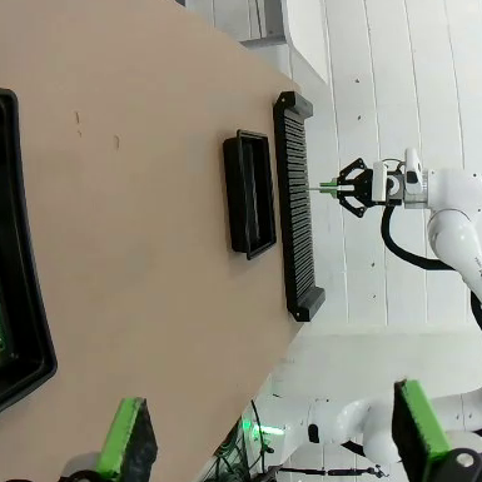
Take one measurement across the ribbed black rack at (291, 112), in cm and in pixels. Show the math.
Actual size ~ 47.5 cm
Edge pixels: (291, 91), (306, 321)
Apparent size = sqrt((306 - 291)**2 + (321 - 91)**2) = 230 px
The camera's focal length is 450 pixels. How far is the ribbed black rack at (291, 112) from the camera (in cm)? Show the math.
Depth = focal length * actual size / apparent size = 450 * 47.5 / 230 = 92.9 cm
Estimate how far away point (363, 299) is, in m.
2.129
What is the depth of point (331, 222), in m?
2.103
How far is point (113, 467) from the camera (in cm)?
10.3
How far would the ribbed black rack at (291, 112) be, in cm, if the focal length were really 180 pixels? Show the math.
Depth = focal length * actual size / apparent size = 180 * 47.5 / 230 = 37.2 cm
